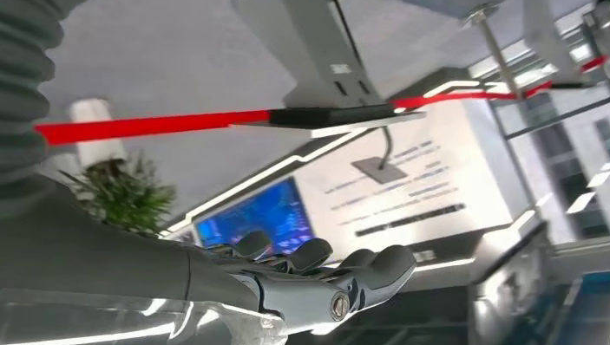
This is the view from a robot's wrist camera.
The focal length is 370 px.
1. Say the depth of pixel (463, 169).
Around 4.58 meters.
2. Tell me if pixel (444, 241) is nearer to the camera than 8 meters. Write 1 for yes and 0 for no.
1
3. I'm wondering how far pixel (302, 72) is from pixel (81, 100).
Around 1.97 meters.
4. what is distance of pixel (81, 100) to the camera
Around 2.35 meters.
